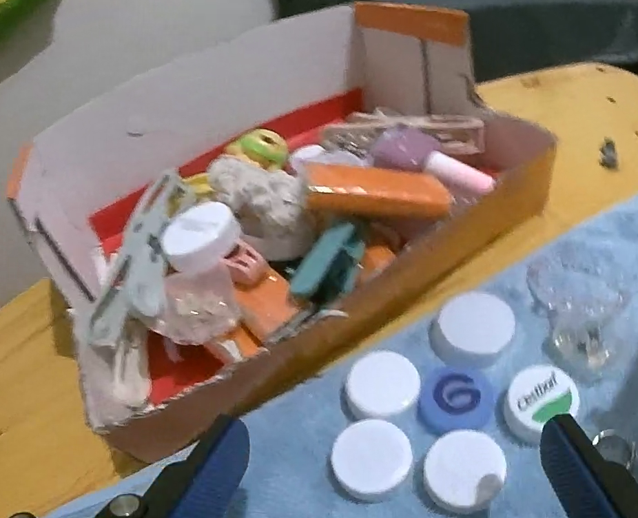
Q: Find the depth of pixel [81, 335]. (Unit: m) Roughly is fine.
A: About 0.18 m
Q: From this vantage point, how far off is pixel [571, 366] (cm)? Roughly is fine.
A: About 16 cm
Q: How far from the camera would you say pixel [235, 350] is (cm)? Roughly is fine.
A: About 17 cm
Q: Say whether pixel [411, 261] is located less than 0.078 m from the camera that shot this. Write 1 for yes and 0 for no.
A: 0
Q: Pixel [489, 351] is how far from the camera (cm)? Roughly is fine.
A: About 16 cm
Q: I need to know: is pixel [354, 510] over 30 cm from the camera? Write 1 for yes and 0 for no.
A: 0
